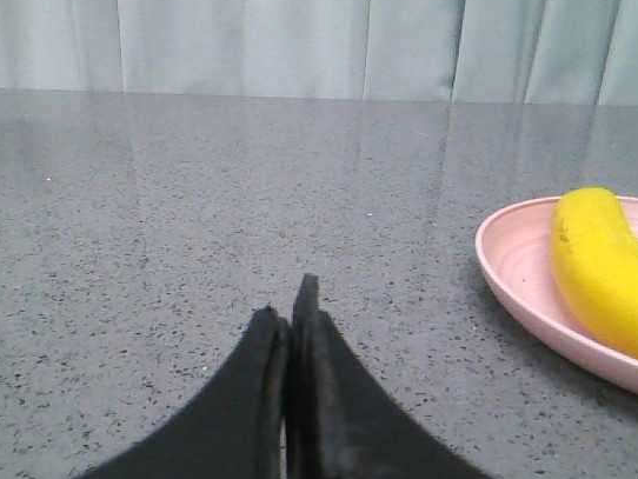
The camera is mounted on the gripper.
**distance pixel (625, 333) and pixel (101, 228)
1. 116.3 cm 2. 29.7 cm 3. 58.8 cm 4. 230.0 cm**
2

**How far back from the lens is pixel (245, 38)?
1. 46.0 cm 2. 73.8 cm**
2

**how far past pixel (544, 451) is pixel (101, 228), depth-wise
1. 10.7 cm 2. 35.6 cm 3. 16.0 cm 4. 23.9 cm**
3

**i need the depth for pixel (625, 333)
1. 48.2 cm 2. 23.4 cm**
2

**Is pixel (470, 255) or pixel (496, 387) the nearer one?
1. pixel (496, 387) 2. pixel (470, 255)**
1

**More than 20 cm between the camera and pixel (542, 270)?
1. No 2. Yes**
2

